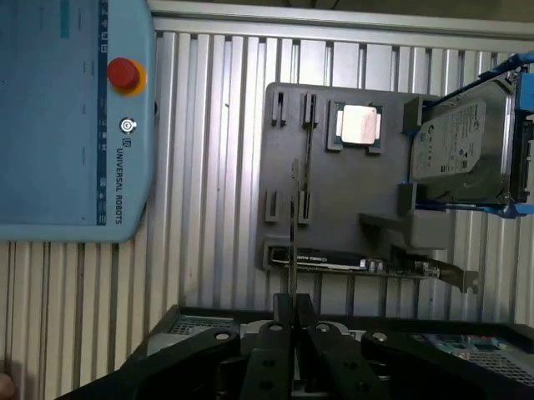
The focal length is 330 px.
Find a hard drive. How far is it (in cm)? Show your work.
Location: (470, 150)
Edge pixels: (471, 88), (471, 203)
Apparent size = 203 - 88 = 115 px
Actual size ≈ 9.9 cm
Depth = focal length · actual size / apparent size = 330 · 9.9 / 115 = 28.4 cm
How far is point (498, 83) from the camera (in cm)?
24.7
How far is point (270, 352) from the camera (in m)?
0.092
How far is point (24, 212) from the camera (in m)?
0.346
